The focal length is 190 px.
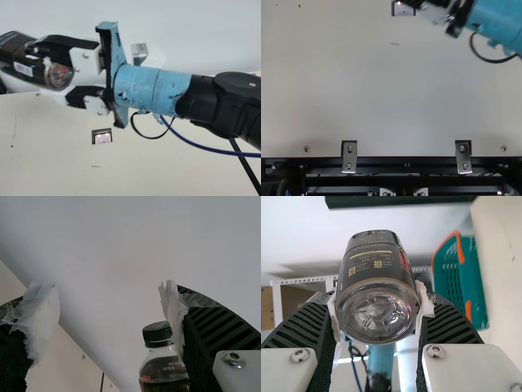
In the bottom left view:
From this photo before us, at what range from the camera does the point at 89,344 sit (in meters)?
0.708

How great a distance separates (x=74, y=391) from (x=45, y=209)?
50.4 centimetres

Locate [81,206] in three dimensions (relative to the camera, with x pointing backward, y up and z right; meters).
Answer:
(-0.375, 0.174, -0.097)

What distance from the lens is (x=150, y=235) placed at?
16.30 inches

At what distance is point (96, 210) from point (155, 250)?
0.155m

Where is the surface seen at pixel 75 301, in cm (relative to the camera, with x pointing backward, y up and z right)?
(-56.0, -2.1, -15.8)

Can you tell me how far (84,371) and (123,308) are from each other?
26.3 cm

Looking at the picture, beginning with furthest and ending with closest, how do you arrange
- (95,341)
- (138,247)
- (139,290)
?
(95,341)
(139,290)
(138,247)

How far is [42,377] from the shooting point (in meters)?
0.478

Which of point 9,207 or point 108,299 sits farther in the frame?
point 108,299

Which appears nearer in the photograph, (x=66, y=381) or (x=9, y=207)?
(x=9, y=207)

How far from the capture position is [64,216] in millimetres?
390

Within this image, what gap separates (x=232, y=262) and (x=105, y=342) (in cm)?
47.9

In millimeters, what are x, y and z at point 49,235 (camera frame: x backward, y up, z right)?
(-419, 131, -179)

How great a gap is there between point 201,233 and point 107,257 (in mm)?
214

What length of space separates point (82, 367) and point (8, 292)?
349mm

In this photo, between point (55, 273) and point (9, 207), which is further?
point (55, 273)

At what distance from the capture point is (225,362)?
6.7cm

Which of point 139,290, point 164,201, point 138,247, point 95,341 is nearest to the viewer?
point 164,201

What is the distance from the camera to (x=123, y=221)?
393 mm

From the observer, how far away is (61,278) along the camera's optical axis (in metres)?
0.505

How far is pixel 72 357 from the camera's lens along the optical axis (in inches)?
23.58

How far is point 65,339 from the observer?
580mm
